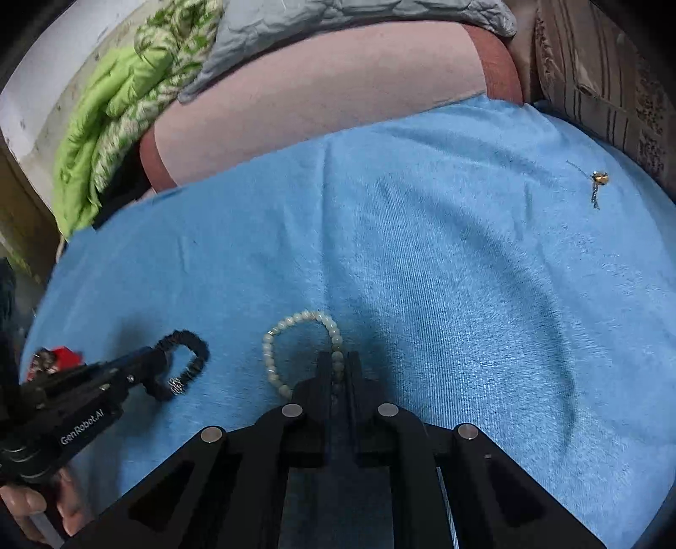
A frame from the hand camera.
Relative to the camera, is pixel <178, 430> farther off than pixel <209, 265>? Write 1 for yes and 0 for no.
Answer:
0
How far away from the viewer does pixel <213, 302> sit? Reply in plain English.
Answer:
Around 19.4 centimetres.
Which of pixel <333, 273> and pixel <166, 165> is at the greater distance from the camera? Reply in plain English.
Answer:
Pixel <166, 165> sits farther back.
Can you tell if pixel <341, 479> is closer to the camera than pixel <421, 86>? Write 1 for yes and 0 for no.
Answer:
1
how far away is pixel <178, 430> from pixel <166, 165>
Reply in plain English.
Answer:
About 49.6 centimetres apart.
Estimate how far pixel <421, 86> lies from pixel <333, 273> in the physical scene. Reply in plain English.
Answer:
Around 36.8 centimetres.
